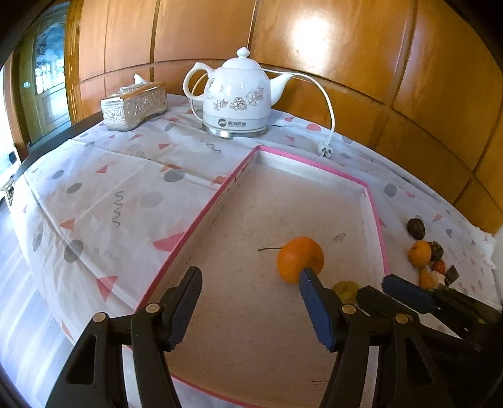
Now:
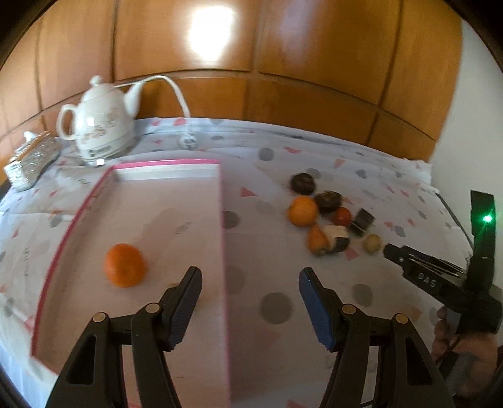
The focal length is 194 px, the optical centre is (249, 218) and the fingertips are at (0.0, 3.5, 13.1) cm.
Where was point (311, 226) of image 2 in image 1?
[421, 268]
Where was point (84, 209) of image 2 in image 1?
[232, 180]
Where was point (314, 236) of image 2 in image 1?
[424, 277]
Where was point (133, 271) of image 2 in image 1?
[311, 268]
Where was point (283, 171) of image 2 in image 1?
[401, 210]
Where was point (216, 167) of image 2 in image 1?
[362, 189]
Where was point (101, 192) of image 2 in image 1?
[245, 167]
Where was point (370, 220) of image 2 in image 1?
[456, 277]
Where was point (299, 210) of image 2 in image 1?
[421, 252]
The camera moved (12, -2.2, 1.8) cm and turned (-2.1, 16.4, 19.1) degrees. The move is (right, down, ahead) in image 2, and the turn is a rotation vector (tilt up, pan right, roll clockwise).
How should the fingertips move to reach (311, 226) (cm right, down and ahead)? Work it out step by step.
Same point in image 1: (421, 268)
Lens distortion: too large to triangulate
Depth ≈ 25.0 cm
Right of the camera ≈ 8.3 cm
Down from the camera ≈ 1.1 cm
From the fingertips = (right, down, depth) - fingertips = (8.3, 1.1, 25.0) - (0.0, 3.5, 13.1) = (8.3, -2.4, 11.9) cm
Between the fingers? no
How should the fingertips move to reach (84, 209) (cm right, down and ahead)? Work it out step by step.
Same point in image 1: (232, 180)
Lens distortion: too large to triangulate
Depth ≈ 18.4 cm
Right of the camera ≈ -21.6 cm
Down from the camera ≈ -1.1 cm
From the fingertips = (right, down, depth) - fingertips = (-21.6, -1.1, 18.4) - (0.0, 3.5, 13.1) = (-21.6, -4.6, 5.3) cm
Between the fingers? no
